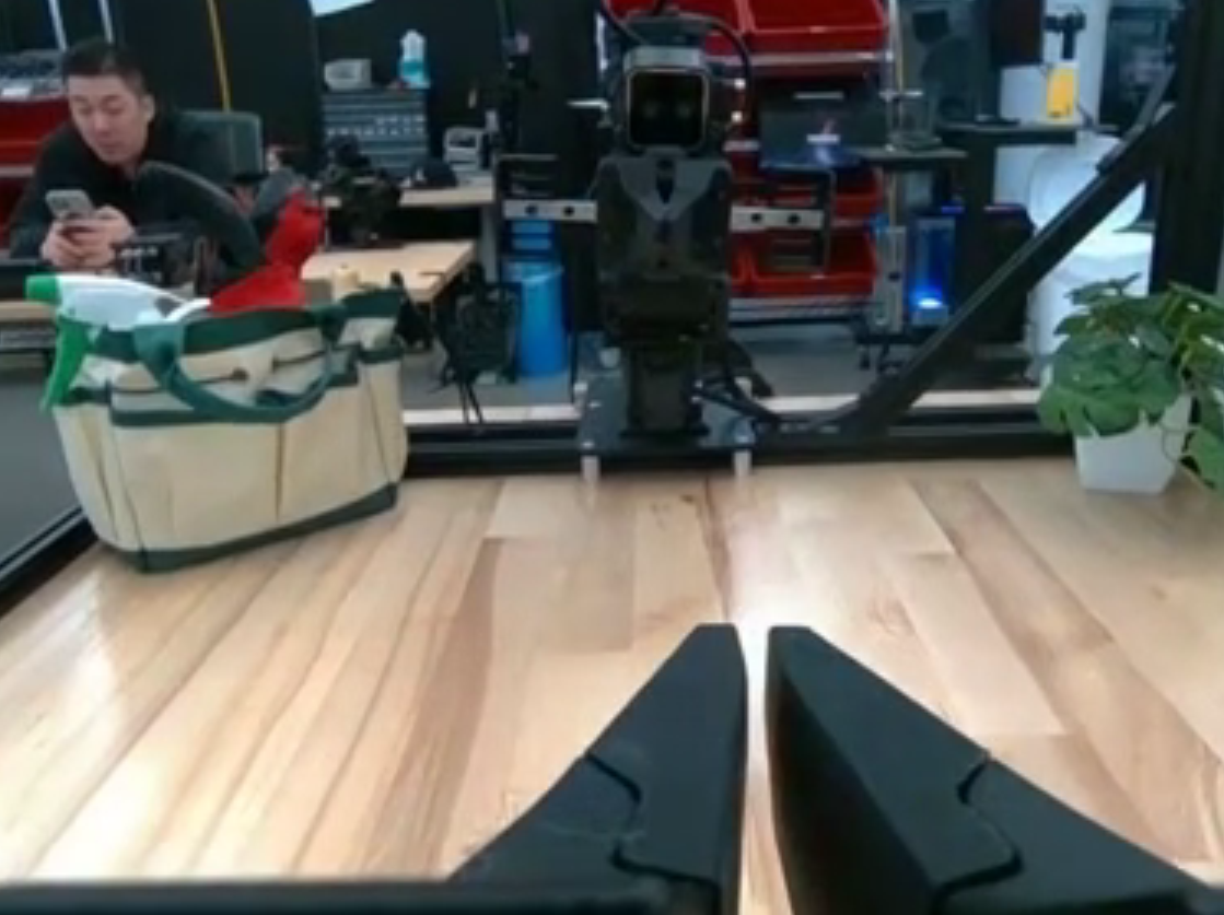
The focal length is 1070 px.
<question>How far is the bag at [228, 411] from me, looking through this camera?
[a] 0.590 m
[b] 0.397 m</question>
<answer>[a] 0.590 m</answer>
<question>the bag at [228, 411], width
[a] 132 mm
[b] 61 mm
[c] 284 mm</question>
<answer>[a] 132 mm</answer>
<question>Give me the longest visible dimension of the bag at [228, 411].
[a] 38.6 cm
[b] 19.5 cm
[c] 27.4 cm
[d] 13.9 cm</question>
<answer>[b] 19.5 cm</answer>
